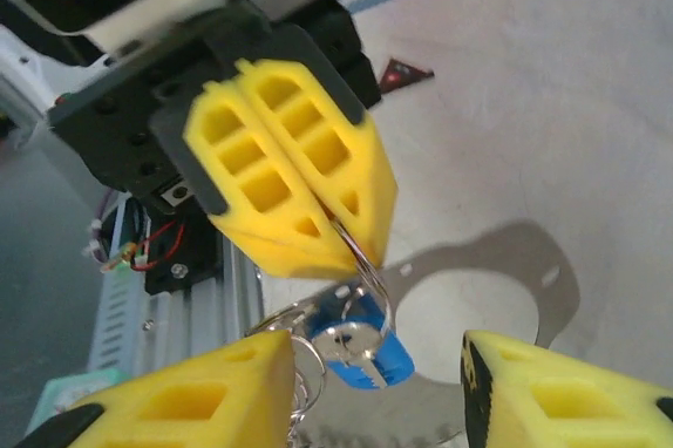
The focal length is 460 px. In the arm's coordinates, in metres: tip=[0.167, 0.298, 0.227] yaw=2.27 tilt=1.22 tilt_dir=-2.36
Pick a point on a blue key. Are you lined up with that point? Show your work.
Blue key: pixel (366, 351)
Going straight down, the gripper lands: below the image
Offset right in the image ≈ -0.010 m
Offset up in the image ≈ 0.013 m
Image right, in the arm's axes = (cos(yaw), sin(yaw)) = (cos(2.27), sin(2.27)) = (-0.644, 0.765)
Image up, in the arm's axes = (-sin(yaw), cos(yaw)) = (-0.765, -0.644)
Move = offset right * image right + offset up * image up = -0.010 * (-0.644, 0.765) + 0.013 * (-0.765, -0.644) = (-0.004, -0.016) m
Goal = tip + move = (0.167, 0.298) + (-0.004, -0.016) = (0.163, 0.282) m
Distance to move = sqrt((-0.004)^2 + (-0.016)^2) = 0.016 m
Lined up (within 0.02 m)? 0.016 < 0.02, so yes
